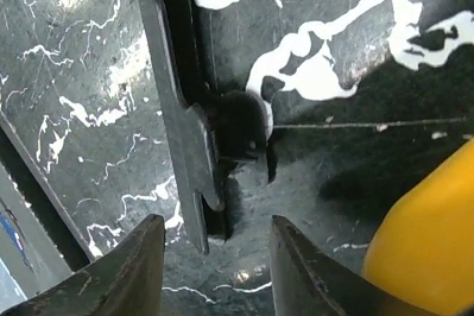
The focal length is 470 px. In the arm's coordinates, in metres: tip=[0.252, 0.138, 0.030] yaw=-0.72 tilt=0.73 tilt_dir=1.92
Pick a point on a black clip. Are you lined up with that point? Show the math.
Black clip: at (213, 130)
Where the gripper would land if it went straight down: (262, 193)
Error right in the image ≈ -0.013 m
Error up in the image ≈ 0.026 m
Image right, in the arm's axes = (cos(yaw), sin(yaw)) = (cos(-0.72), sin(-0.72)) = (0.752, -0.659)
Image up, in the arm's axes = (-sin(yaw), cos(yaw)) = (0.659, 0.752)
Move = error right × image right + error up × image up = -0.013 × (0.752, -0.659) + 0.026 × (0.659, 0.752) = (0.007, 0.028) m
New position = tip + move = (0.252, 0.138) + (0.007, 0.028) = (0.259, 0.166) m
Distance to move = √(0.007² + 0.028²) = 0.029 m
Lined up (within 0.02 m)? 0.029 ≥ 0.02, so no
